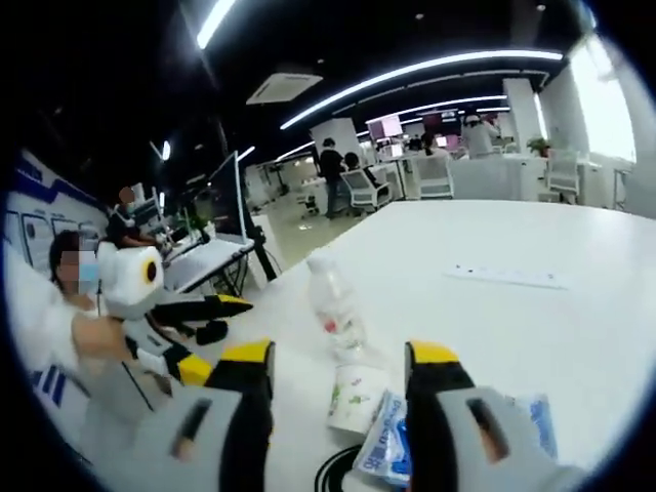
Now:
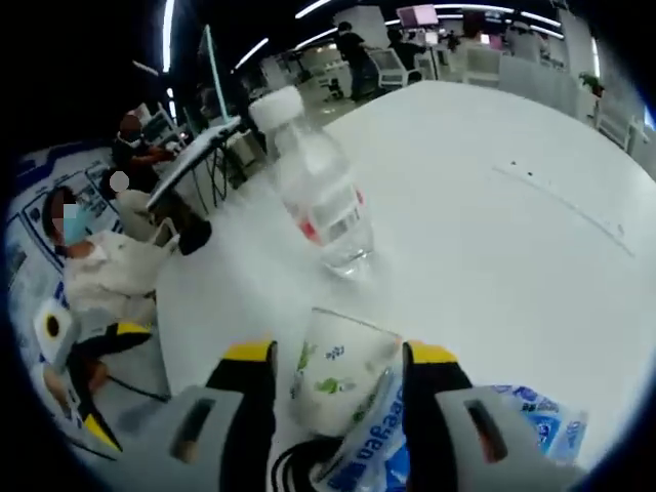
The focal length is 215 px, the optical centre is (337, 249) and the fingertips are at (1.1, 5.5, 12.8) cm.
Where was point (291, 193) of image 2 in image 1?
[322, 307]
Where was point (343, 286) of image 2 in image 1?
[346, 363]
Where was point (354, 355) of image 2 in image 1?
[368, 382]
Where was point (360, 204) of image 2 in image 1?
[356, 311]
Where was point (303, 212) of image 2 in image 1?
[329, 316]
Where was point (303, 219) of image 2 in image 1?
[329, 320]
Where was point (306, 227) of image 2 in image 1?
[331, 324]
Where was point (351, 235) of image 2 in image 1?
[353, 329]
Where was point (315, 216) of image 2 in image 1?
[337, 318]
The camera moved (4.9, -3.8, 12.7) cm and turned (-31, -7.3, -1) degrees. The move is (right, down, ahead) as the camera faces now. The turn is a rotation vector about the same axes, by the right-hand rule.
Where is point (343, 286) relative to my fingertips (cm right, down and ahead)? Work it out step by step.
Same point in image 1: (346, 363)
Lens distortion: too large to triangulate
Depth ≈ 21.6 cm
Right of the camera = (x - centre x) * depth / focal length = (343 - 337) * 21.6 / 215 = 0.6 cm
Down from the camera = (y - centre y) * depth / focal length = (286 - 249) * 21.6 / 215 = 3.7 cm
Offset = (right, down, depth) - fingertips = (0.6, 3.7, 21.6) - (1.1, 5.5, 12.8) = (-0.5, -1.8, 8.8) cm
Between the fingers? no
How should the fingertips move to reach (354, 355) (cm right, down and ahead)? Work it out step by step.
Same point in image 1: (368, 382)
Lens distortion: too large to triangulate
Depth ≈ 11.2 cm
Right of the camera ≈ 1.0 cm
Down from the camera ≈ 6.0 cm
Offset = (right, down, depth) - fingertips = (1.0, 6.0, 11.2) - (1.1, 5.5, 12.8) = (-0.1, 0.5, -1.6) cm
Between the fingers? yes
